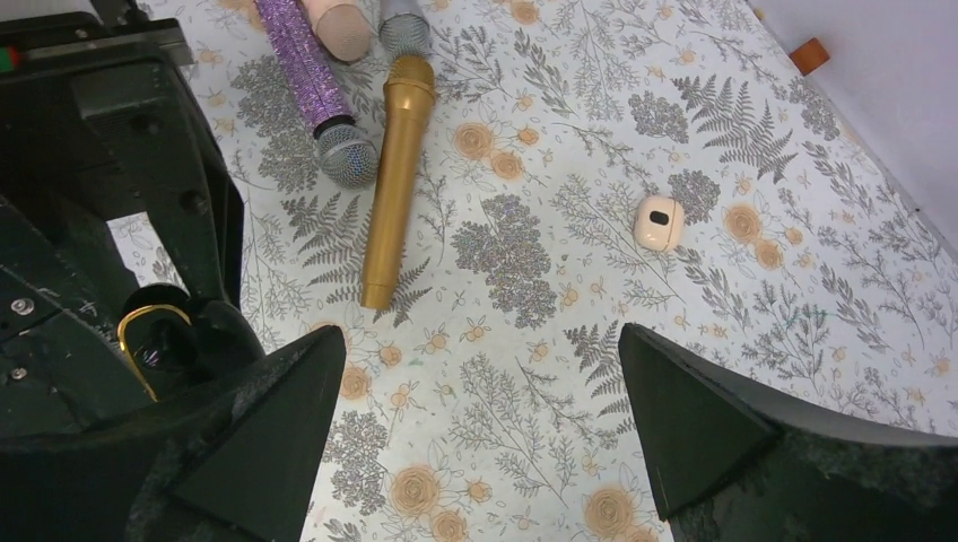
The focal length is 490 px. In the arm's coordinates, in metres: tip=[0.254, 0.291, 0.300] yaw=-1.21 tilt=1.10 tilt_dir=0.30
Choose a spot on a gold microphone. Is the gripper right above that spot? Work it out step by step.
Gold microphone: pixel (410, 84)
Going straight down, the gripper lands at: (444, 368)
Offset right in the picture ≈ -0.036 m
Offset up in the picture ≈ 0.248 m
Picture right, in the arm's axes = (cos(yaw), sin(yaw)) = (cos(-1.21), sin(-1.21)) = (0.353, -0.936)
Picture up, in the arm's axes = (-sin(yaw), cos(yaw)) = (0.936, 0.353)
Move = offset right * picture right + offset up * picture up = -0.036 * (0.353, -0.936) + 0.248 * (0.936, 0.353) = (0.219, 0.121) m
Goal = tip + move = (0.254, 0.291) + (0.219, 0.121) = (0.473, 0.412) m
Distance to move = sqrt(0.219^2 + 0.121^2) = 0.250 m
Lined up (within 0.02 m)? 0.250 >= 0.02, so no
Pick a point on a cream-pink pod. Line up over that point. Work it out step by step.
Cream-pink pod: pixel (340, 27)
Going straight down, the gripper lands at: (444, 368)
Offset right in the picture ≈ -0.102 m
Offset up in the picture ≈ 0.305 m
Picture right, in the arm's axes = (cos(yaw), sin(yaw)) = (cos(-1.21), sin(-1.21)) = (0.353, -0.936)
Picture up, in the arm's axes = (-sin(yaw), cos(yaw)) = (0.936, 0.353)
Move = offset right * picture right + offset up * picture up = -0.102 * (0.353, -0.936) + 0.305 * (0.936, 0.353) = (0.249, 0.203) m
Goal = tip + move = (0.254, 0.291) + (0.249, 0.203) = (0.503, 0.494) m
Distance to move = sqrt(0.249^2 + 0.203^2) = 0.321 m
Lined up before moving (within 0.02 m)? 0.321 >= 0.02, so no
